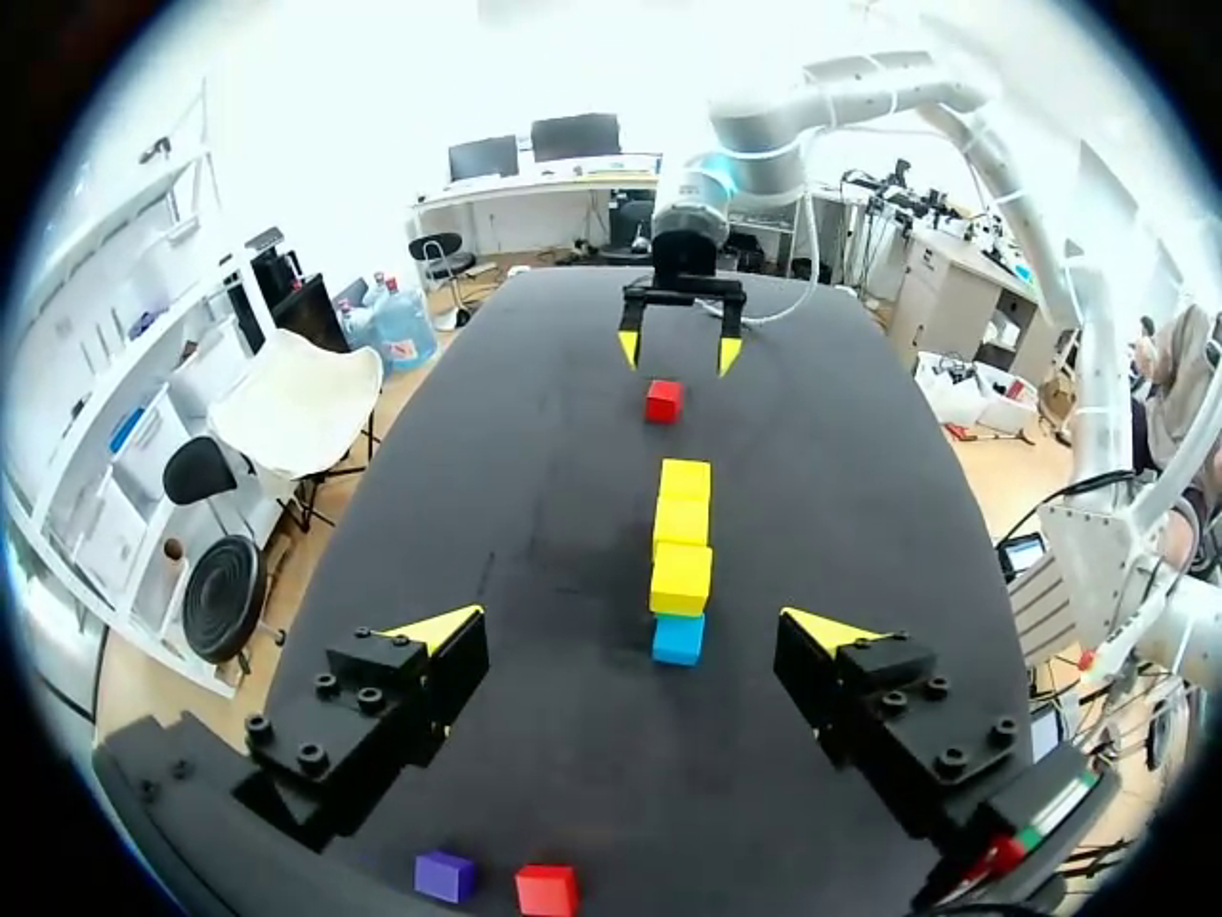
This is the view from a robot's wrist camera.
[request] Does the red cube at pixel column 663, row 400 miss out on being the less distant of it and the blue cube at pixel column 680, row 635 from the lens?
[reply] yes
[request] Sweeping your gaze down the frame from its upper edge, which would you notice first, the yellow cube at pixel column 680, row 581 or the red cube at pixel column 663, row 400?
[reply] the red cube
